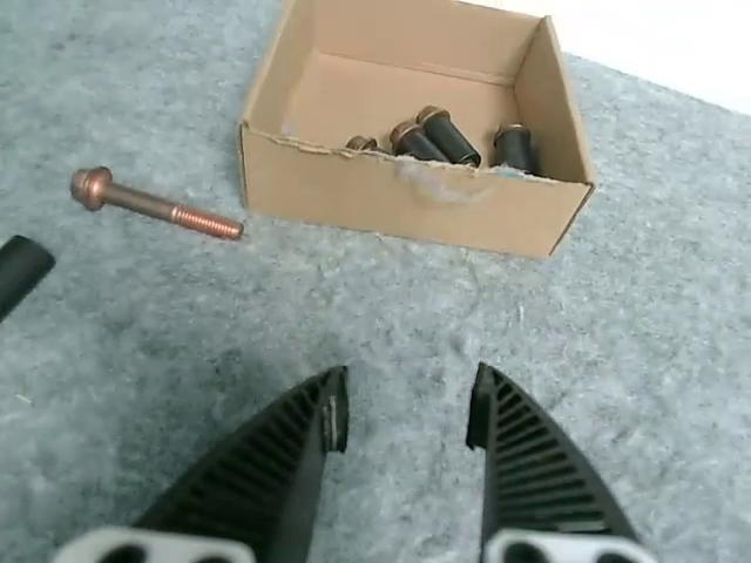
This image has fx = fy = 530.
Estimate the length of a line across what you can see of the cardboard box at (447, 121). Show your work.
Physical span: about 15.0 cm
Edge pixels: (250, 92), (585, 142)
Apparent span = sqrt((585 - 250)^2 + (142 - 92)^2) = 339 px
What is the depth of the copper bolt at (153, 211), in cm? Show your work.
Physical span: about 6.3 cm
Edge pixels: (73, 178), (214, 236)
Apparent span = sqrt((214 - 73)^2 + (236 - 178)^2) = 152 px
Depth = focal length * physical span / apparent span = 530 * 6.3 / 152 = 22.0 cm
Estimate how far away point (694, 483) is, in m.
0.201
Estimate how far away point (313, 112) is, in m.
0.302
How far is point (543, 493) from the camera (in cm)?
8.7
